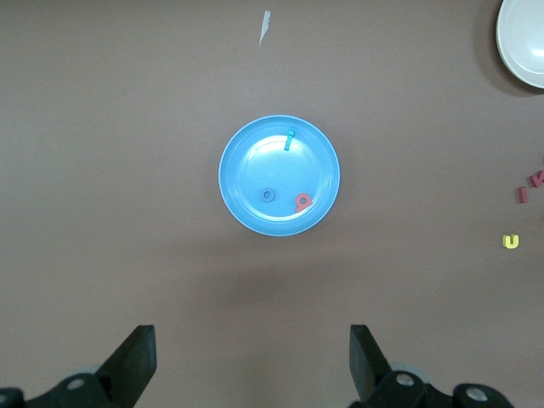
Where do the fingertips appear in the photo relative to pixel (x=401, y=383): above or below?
above
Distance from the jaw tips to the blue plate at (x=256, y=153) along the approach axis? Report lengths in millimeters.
399mm
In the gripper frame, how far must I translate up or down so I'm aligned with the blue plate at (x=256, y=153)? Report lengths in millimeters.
up 118mm
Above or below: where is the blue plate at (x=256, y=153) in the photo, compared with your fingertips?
above
